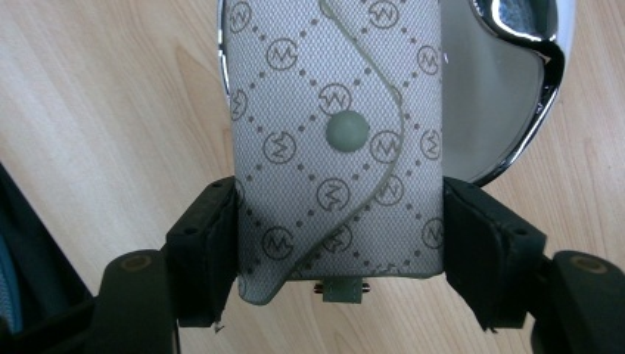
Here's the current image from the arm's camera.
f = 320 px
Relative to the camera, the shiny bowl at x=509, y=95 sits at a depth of 115 mm.
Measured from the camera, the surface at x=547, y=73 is 102 mm away.
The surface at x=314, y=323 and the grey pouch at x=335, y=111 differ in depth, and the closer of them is the grey pouch at x=335, y=111.
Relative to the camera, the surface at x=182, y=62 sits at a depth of 196 mm.
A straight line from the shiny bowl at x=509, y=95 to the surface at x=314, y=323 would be 193 mm long.
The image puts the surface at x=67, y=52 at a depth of 189 mm.
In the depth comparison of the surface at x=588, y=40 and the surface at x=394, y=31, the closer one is the surface at x=394, y=31.
